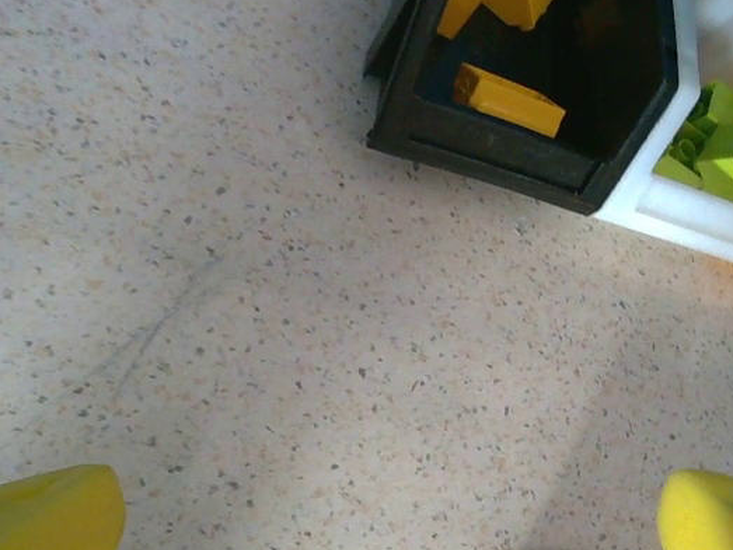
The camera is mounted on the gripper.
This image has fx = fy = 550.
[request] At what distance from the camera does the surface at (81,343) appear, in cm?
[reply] It's 19.9 centimeters away.
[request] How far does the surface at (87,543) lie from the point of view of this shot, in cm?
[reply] I'd estimate 8.4 centimeters.
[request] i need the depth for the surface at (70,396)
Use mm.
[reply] It's about 193 millimeters away.
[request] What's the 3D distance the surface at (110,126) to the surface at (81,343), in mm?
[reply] It comes to 88 millimeters.
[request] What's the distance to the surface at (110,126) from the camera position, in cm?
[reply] Looks like 22.4 centimeters.
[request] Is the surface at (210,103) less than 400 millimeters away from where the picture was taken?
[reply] Yes.
